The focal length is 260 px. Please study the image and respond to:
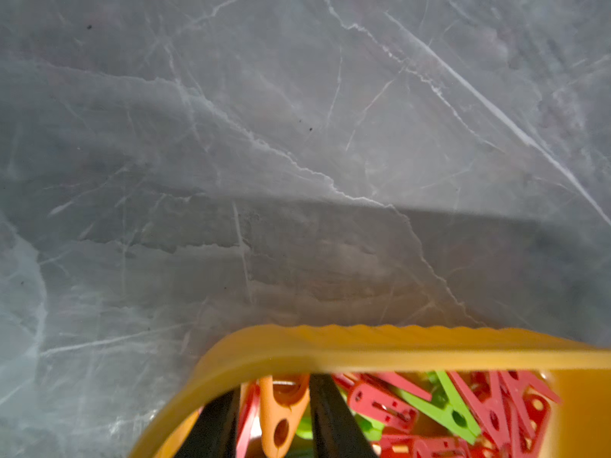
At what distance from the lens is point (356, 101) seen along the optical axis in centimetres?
15.5

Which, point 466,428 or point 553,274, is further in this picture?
point 553,274

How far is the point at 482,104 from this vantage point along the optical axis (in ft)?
0.585

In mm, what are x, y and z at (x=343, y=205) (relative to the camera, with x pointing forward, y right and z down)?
(151, 21, -13)

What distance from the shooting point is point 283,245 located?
0.461 ft

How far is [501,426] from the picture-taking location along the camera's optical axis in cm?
14.5

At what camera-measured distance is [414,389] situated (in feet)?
0.461

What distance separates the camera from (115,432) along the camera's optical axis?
0.116 m

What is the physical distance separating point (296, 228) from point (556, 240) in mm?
181

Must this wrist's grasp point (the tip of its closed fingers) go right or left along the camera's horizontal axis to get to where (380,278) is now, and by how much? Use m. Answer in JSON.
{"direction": "right", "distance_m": 0.053}

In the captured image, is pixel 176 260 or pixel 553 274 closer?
pixel 176 260

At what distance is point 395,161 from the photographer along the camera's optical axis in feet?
0.526

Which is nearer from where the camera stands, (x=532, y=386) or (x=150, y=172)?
(x=150, y=172)

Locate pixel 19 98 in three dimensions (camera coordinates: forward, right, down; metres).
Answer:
(0.108, -0.136, -0.058)

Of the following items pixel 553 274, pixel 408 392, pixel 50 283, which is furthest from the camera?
pixel 553 274

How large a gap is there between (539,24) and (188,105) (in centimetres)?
23.8

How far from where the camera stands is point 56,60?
0.112 m

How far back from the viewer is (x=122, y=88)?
12.0 centimetres

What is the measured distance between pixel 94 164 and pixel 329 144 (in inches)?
4.81

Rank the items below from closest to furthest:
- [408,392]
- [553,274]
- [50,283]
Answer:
[50,283], [408,392], [553,274]

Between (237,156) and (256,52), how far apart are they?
55 mm

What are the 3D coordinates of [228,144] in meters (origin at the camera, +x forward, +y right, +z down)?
(0.134, -0.042, -0.042)

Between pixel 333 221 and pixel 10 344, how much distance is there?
6.59 inches

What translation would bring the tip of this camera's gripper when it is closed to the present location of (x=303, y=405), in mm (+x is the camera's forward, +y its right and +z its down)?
(28, 8, 28)

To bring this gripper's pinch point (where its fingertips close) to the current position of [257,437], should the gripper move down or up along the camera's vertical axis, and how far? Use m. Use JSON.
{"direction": "down", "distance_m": 0.046}

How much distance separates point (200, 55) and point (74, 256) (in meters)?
0.115

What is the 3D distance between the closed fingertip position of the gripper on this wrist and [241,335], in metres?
0.043
